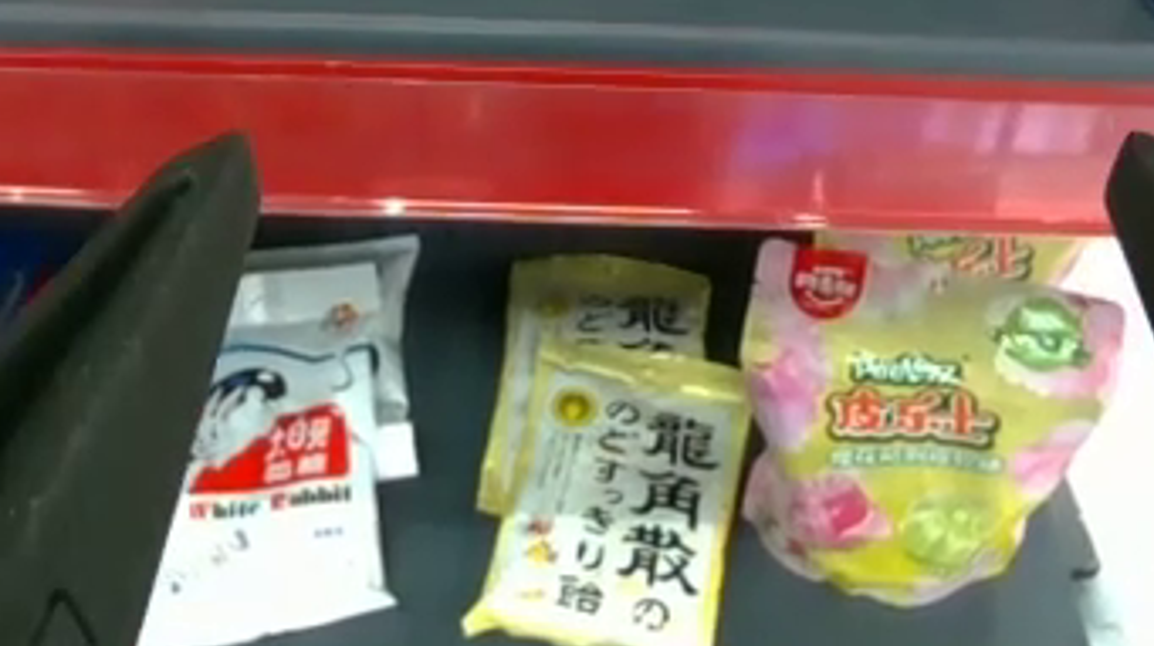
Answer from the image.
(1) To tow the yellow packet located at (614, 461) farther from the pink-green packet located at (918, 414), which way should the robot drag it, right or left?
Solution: Left.
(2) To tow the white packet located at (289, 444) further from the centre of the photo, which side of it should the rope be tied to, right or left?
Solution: Left.
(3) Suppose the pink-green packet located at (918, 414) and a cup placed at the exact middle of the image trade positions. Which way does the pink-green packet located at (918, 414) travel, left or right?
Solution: Left.
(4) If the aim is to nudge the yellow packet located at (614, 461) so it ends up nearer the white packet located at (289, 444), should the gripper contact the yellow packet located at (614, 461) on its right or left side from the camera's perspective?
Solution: Right.
